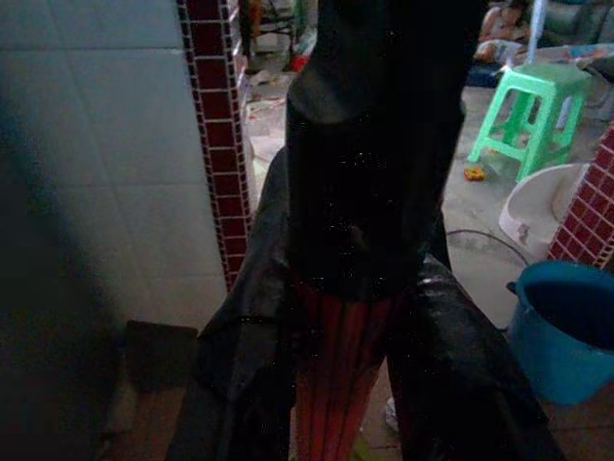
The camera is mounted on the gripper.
Would you say pixel (x=430, y=348) is behind pixel (x=126, y=297), depth-wise, from the camera's view?
[A] Yes
[B] No
=> B
How far off is pixel (x=15, y=101) from whoever took this picture?
[A] 14.2 inches
[B] 5.1 inches
[C] 23.7 inches
[D] 8.6 inches
=> C
So how far is pixel (x=15, y=101) from pixel (x=242, y=111)?
[A] 34.9 inches
[B] 13.2 inches
[C] 21.5 inches
=> B
From the camera, how far is pixel (x=74, y=175)?
[A] 14.0 inches
[B] 27.2 inches
=> B
Estimate the distance between the camera and pixel (x=242, y=111).
[A] 26.6 inches
[B] 9.1 inches
[C] 15.6 inches
=> A
How far into the scene is pixel (x=73, y=42), counting from the camera?
[A] 21.7 inches
[B] 37.0 inches
=> A
Distance of pixel (x=300, y=231) from camera < 1.8 inches?
[A] No
[B] Yes
=> A
Determine the distance from pixel (x=430, y=348) to pixel (x=300, y=231).
[A] 7.6 inches
[B] 1.1 inches
[C] 2.0 inches
[D] 3.9 inches
=> B
